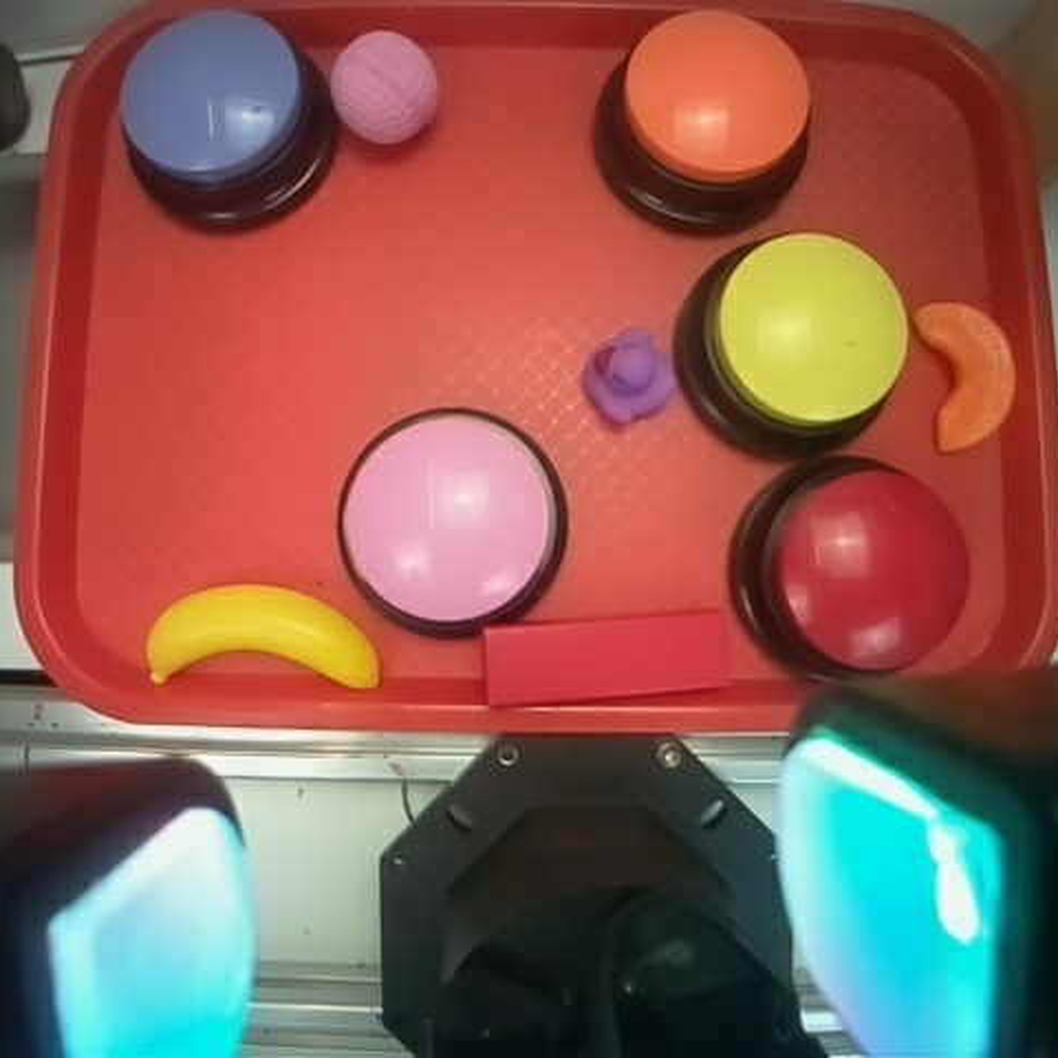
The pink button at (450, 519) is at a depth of 249 millimeters.
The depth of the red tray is 283 millimeters.
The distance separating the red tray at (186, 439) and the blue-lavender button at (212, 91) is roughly 131 millimeters.
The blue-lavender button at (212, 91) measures 82 millimeters across.
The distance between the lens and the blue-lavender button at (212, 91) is 259 millimeters.
